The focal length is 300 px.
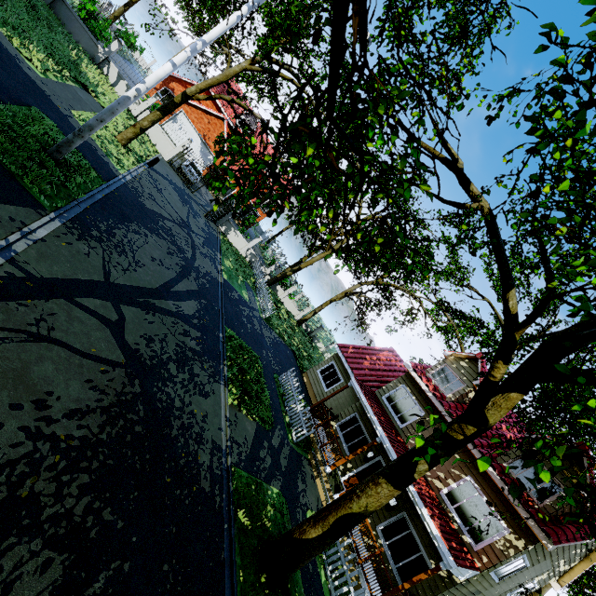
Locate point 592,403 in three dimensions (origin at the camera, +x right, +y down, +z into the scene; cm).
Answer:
(319, 115, 323)

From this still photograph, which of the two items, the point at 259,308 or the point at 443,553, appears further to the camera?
the point at 259,308

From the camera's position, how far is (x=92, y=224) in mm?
9055

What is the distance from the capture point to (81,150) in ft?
36.3

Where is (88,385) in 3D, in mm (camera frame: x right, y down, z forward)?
(-4039, 1682, 5758)

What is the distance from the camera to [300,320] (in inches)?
1235

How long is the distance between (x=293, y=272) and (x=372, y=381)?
14061mm

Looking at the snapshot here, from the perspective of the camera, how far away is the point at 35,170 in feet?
26.0

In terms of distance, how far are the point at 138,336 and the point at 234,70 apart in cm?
1461

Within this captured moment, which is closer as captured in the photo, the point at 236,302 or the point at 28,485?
the point at 28,485

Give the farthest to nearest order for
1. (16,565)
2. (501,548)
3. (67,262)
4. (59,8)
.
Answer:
(59,8) > (501,548) > (67,262) > (16,565)

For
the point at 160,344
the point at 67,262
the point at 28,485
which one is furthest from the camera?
the point at 160,344

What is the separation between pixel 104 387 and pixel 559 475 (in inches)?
583

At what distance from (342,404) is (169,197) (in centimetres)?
1645

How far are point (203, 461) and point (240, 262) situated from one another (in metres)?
19.7

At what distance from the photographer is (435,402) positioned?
558 inches

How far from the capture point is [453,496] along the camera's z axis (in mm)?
11828

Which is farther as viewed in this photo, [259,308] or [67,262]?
[259,308]

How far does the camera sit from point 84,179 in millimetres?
10133

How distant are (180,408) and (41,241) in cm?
512

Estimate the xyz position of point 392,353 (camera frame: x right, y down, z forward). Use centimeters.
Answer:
(704, 413, 2219)

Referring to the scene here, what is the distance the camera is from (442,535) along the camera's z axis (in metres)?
9.75

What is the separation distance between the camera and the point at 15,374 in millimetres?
4699
